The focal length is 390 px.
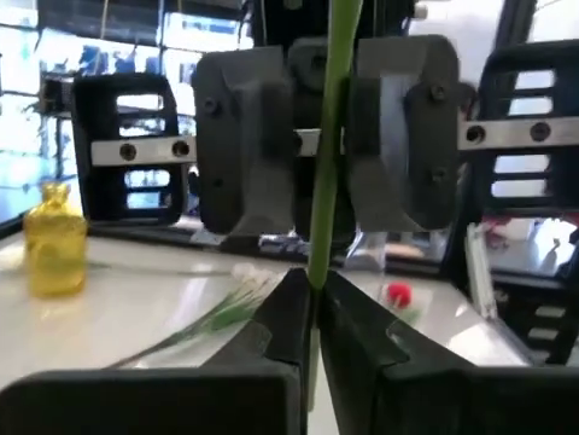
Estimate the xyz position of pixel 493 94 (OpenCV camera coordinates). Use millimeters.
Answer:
(74, -44, 143)

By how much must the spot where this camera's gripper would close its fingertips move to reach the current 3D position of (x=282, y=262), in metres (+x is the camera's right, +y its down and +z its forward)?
(-0.018, 0.054, 0.532)

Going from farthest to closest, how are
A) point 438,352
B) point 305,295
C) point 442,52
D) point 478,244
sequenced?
point 478,244
point 442,52
point 305,295
point 438,352

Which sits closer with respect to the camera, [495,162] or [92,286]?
[495,162]

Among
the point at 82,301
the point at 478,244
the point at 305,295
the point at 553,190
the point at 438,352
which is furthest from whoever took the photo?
the point at 478,244

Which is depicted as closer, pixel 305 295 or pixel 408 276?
pixel 305 295

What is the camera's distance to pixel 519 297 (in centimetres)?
66.0

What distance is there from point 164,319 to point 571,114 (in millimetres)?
402

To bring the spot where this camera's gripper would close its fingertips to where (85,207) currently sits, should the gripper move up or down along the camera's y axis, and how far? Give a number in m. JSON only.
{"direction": "up", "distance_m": 0.024}

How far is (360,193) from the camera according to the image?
10.5 centimetres

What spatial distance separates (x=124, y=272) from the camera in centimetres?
52.6

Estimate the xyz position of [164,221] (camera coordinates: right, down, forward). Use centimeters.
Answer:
(-4.6, 0.2, 14.4)

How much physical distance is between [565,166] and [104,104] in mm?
170

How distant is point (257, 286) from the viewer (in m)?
0.49

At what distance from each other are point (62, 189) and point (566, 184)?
0.47 meters

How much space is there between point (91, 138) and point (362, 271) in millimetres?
434

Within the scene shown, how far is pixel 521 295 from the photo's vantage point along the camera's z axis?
660 millimetres

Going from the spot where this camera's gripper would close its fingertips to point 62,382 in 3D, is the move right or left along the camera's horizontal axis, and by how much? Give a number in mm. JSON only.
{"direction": "left", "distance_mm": 28}

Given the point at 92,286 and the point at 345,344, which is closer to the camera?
the point at 345,344

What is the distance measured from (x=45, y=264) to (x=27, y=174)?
4240mm

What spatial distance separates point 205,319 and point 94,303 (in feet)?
0.44

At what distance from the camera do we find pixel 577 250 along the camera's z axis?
68.2 centimetres

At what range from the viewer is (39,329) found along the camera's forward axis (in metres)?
0.38

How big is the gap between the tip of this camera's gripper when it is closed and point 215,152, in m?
0.05

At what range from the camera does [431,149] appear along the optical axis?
0.378ft

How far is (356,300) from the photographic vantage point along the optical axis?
0.09 m

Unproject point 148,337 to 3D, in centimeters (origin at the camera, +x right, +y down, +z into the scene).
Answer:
(-14.3, 12.2, 39.1)
